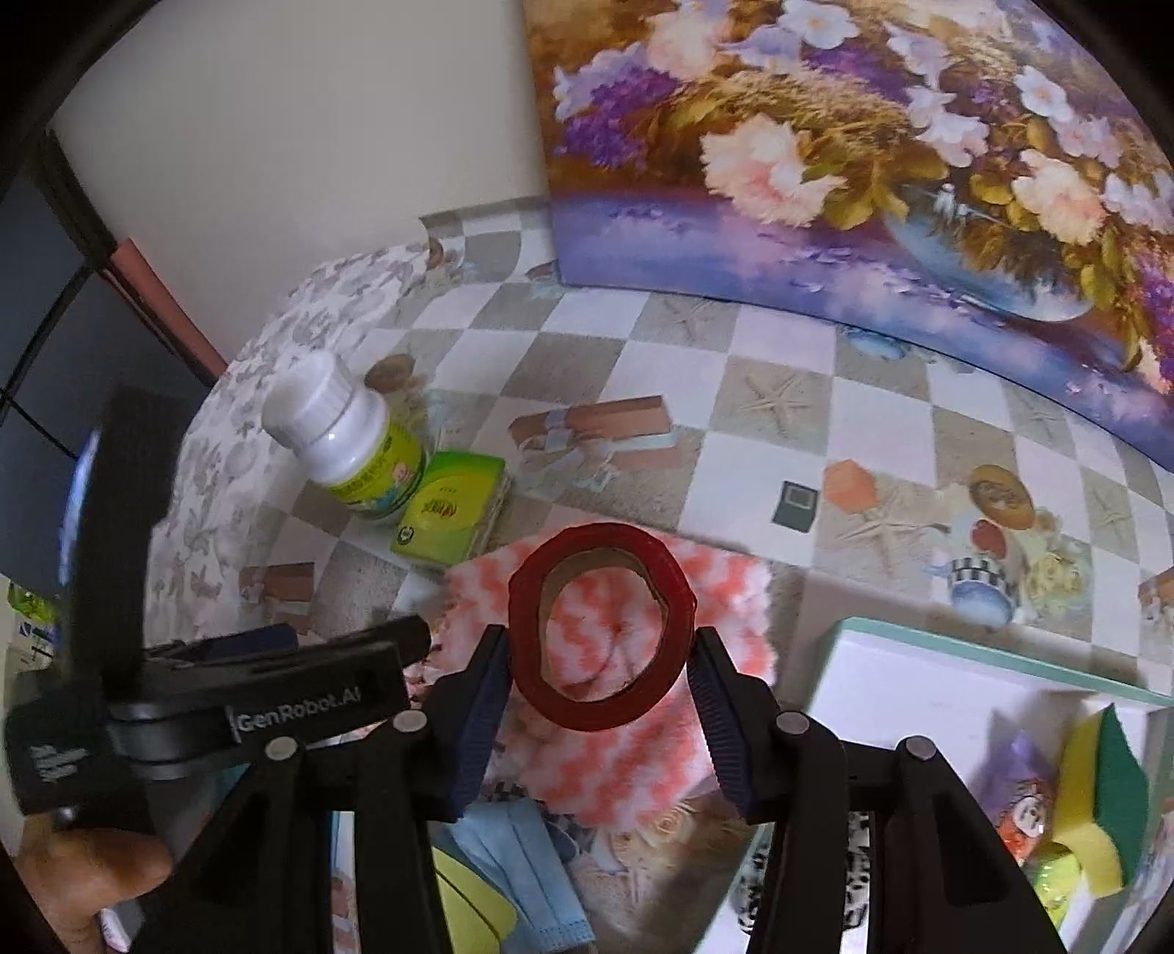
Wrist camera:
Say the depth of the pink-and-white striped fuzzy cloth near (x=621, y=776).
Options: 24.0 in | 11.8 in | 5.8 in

5.8 in

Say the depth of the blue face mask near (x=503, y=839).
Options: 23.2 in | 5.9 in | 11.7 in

5.9 in

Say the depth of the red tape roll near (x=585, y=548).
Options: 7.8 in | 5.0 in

5.0 in

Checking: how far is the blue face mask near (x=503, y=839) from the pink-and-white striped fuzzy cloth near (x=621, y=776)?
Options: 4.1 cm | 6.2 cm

6.2 cm

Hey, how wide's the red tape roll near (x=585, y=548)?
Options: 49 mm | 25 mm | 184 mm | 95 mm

49 mm

